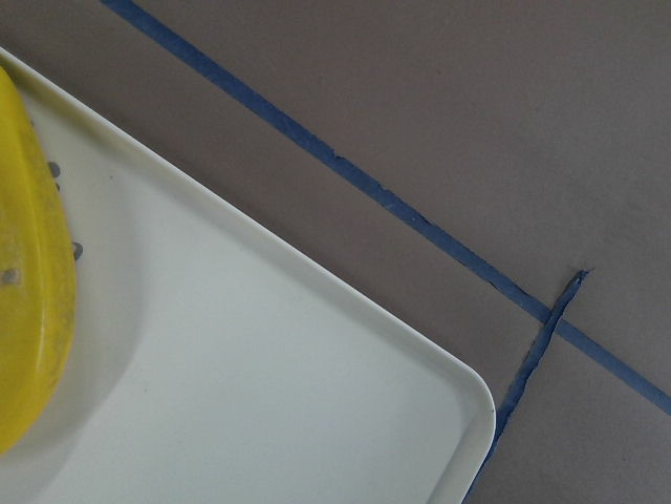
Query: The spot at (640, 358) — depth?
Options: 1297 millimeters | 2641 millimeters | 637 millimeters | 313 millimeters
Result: 313 millimeters
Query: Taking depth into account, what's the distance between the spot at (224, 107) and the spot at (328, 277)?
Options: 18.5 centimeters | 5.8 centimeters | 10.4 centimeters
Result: 10.4 centimeters
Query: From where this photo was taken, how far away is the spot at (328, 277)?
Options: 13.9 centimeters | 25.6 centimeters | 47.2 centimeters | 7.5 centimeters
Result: 25.6 centimeters
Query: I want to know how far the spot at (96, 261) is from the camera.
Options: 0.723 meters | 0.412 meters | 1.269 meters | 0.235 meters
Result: 0.235 meters
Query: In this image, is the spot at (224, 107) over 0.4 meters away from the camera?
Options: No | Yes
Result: No
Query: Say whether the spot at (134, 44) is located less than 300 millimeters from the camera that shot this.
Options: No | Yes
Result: Yes
